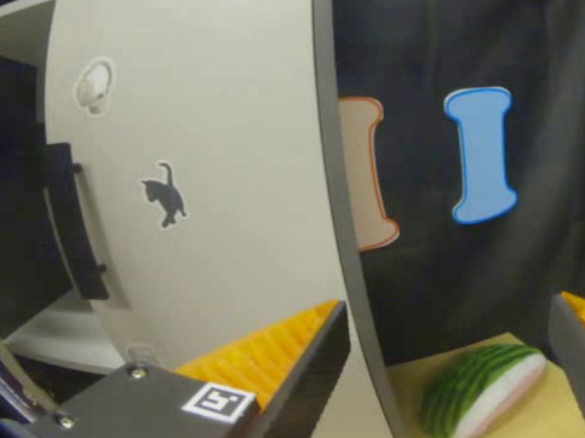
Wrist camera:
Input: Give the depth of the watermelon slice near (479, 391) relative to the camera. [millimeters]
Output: 462 mm
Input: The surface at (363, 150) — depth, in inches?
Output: 24.3 in
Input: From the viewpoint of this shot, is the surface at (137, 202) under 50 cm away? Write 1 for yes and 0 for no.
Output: 1
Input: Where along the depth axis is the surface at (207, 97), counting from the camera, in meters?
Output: 0.277 m
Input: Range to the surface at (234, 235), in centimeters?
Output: 30.1 cm
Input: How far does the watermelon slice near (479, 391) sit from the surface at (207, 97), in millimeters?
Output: 520 mm
